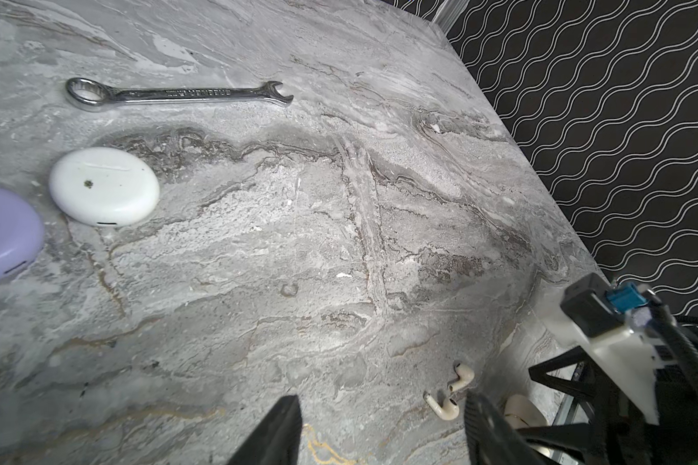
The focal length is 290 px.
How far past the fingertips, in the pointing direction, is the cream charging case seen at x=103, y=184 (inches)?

4.3 inches

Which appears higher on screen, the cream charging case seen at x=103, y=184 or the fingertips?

the cream charging case seen at x=103, y=184

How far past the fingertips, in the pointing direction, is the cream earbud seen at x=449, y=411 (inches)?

4.2 inches

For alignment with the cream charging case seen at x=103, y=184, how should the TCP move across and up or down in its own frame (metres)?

0.164 metres to the left, then 0.040 metres up

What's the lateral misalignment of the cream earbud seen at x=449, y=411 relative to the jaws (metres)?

0.058 metres to the right

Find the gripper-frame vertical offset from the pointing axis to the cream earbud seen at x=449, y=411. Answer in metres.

0.150 metres down

